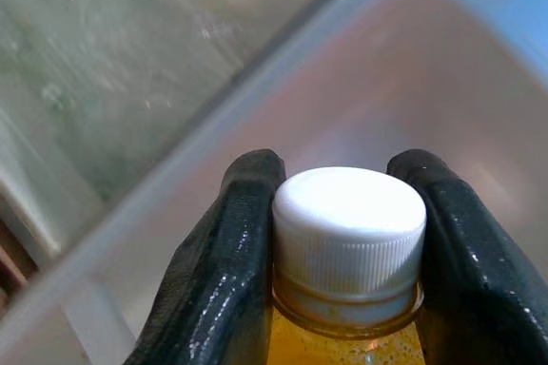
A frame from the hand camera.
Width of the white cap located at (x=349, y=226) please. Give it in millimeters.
25 millimeters
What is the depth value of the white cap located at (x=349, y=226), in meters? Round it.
0.06 meters
